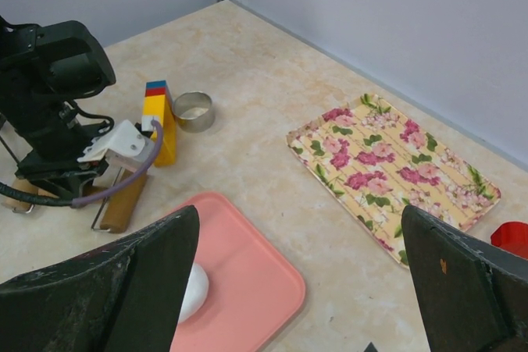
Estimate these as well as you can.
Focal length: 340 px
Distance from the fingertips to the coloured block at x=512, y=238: 14.7 in.
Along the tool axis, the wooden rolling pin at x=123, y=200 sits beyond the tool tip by 7.4 in.
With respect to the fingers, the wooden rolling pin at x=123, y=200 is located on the left.
